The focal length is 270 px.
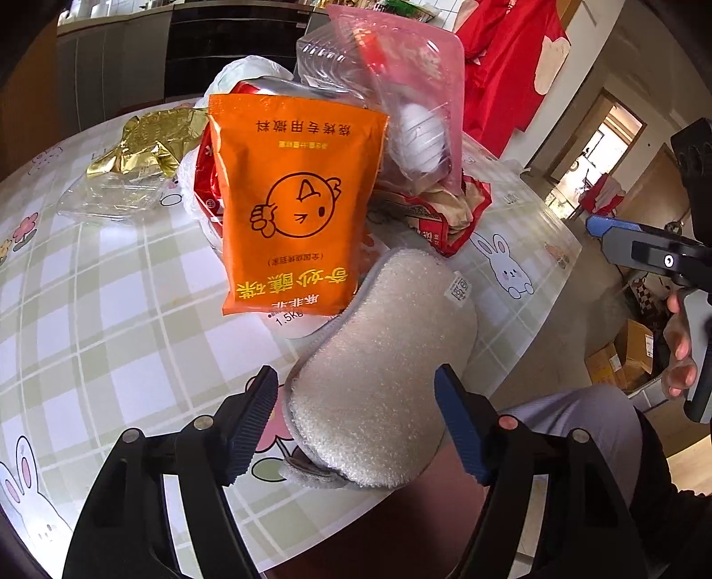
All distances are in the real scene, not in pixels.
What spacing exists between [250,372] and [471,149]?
0.641 metres

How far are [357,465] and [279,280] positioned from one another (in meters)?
0.099

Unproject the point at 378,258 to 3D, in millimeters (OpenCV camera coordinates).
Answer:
(18, -28, 202)

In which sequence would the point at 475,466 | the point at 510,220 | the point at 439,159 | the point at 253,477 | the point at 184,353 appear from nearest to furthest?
1. the point at 475,466
2. the point at 253,477
3. the point at 184,353
4. the point at 439,159
5. the point at 510,220

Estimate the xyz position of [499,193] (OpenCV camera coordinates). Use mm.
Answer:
(260, -183, 415)

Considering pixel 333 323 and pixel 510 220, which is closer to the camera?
pixel 333 323

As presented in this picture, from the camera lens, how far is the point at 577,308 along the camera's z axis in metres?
1.342

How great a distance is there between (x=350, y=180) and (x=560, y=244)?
491 mm

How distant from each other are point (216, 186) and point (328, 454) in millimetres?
137

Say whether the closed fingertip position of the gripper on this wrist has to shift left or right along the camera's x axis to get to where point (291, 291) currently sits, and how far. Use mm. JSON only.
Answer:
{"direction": "left", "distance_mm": 32}

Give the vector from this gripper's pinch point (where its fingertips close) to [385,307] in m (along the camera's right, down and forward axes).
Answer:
(0.018, -0.028, 0.026)

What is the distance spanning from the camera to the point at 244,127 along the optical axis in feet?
0.285

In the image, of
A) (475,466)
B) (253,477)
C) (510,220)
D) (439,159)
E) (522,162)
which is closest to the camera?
(475,466)

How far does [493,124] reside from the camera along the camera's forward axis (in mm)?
661

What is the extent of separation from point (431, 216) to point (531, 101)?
36.28 inches

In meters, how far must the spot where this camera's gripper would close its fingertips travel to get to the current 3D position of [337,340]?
0.020

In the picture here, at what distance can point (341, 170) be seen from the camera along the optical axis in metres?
0.113

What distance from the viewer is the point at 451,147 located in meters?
0.146

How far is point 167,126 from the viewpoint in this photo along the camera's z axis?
0.557 ft

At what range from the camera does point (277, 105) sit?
0.087m

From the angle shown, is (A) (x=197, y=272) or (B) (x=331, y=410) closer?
(B) (x=331, y=410)

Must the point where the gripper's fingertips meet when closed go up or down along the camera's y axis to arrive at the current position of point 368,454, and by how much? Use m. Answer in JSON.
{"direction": "down", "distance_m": 0.043}

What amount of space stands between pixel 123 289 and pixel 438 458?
8.76 inches

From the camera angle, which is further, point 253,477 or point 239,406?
point 253,477

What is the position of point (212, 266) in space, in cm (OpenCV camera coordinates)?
(-9.4, -2.0, 16.3)

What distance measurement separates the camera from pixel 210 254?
16.8 centimetres

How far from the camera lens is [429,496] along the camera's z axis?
4.73 inches
